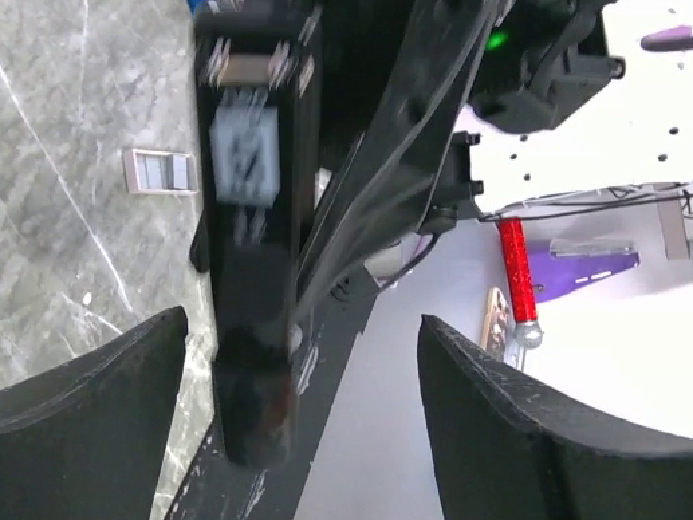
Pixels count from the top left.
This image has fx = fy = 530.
The camera depth at the spot at (150, 105) is 39.2 centimetres.
Along the camera's viewing axis, the spot at (12, 201) is 30.3 centimetres out.
A string stretched from the spot at (12, 201) to the spot at (632, 334) would measure 105.4 centimetres.
From the spot at (150, 105) to the spot at (20, 177) it is 11.9 centimetres.
The 3D distance between the spot at (389, 184) and the spot at (444, 209) comes to 31.0 centimetres.
